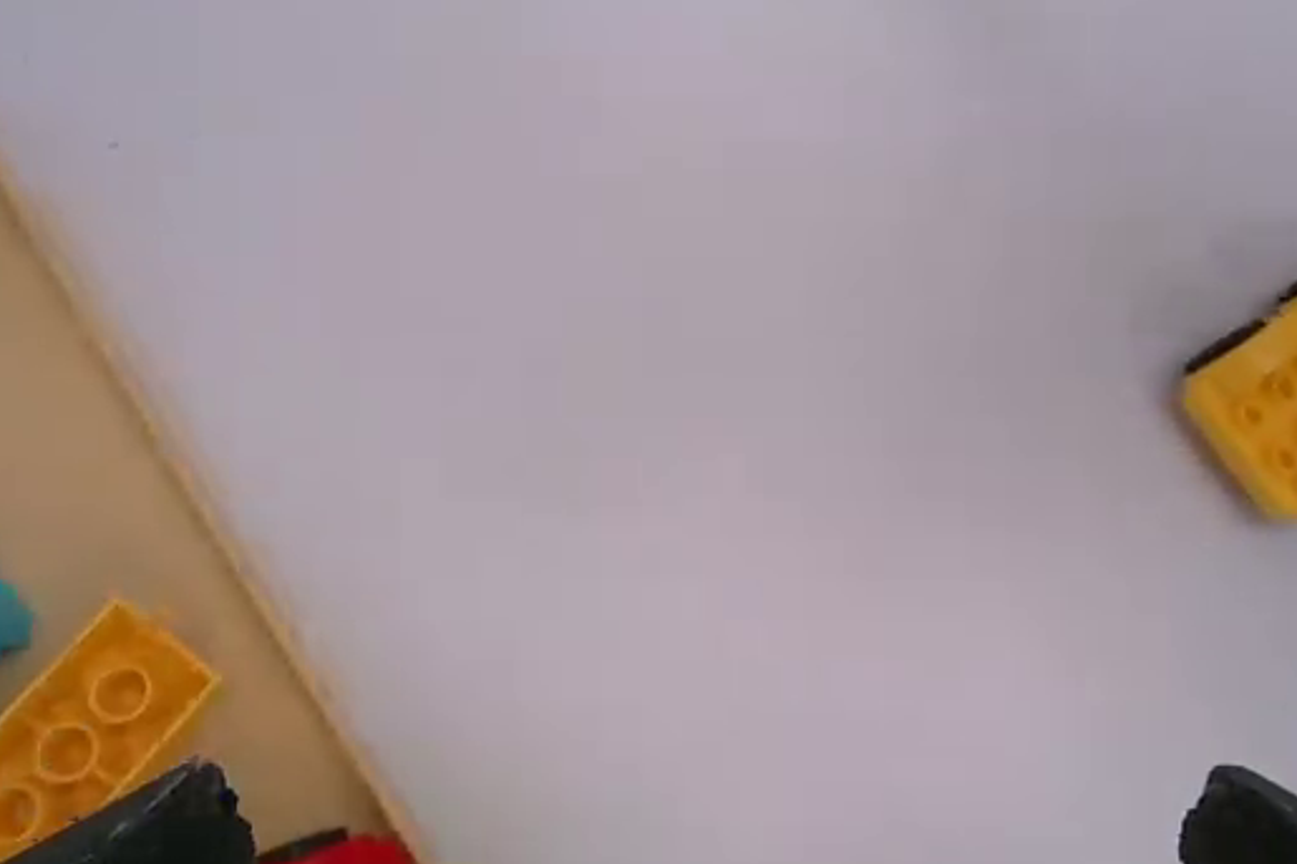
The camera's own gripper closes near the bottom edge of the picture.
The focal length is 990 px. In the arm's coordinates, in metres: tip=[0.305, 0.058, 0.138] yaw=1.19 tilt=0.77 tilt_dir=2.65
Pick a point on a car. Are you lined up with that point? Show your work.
Car: at (1290, 414)
Going straight down, the gripper lands at: (641, 796)
Error right in the image ≈ 0.200 m
Error up in the image ≈ 0.111 m
Image right, in the arm's axes = (cos(yaw), sin(yaw)) = (cos(1.19), sin(1.19)) = (0.372, 0.928)
Image up, in the arm's axes = (-sin(yaw), cos(yaw)) = (-0.928, 0.372)
Move = error right · image right + error up · image up = 0.200 · (0.372, 0.928) + 0.111 · (-0.928, 0.372) = (-0.029, 0.227) m
New position = tip + move = (0.305, 0.058) + (-0.029, 0.227) = (0.276, 0.285) m
Length of the move = √((-0.029)² + 0.227²) = 0.229 m
Lined up (within 0.02 m)? 0.229 ≥ 0.02, so no
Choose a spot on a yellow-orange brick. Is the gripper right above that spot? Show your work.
Yellow-orange brick: at (59, 741)
Going straight down, the gripper lands at: (641, 796)
Error right in the image ≈ -0.134 m
Error up in the image ≈ 0.012 m
Image right, in the arm's axes = (cos(yaw), sin(yaw)) = (cos(1.19), sin(1.19)) = (0.372, 0.928)
Image up, in the arm's axes = (-sin(yaw), cos(yaw)) = (-0.928, 0.372)
Move = error right · image right + error up · image up = -0.134 · (0.372, 0.928) + 0.012 · (-0.928, 0.372) = (-0.061, -0.120) m
New position = tip + move = (0.305, 0.058) + (-0.061, -0.120) = (0.244, -0.062) m
Length of the move = √((-0.061)² + (-0.120)²) = 0.135 m
Lined up (within 0.02 m)? 0.135 ≥ 0.02, so no
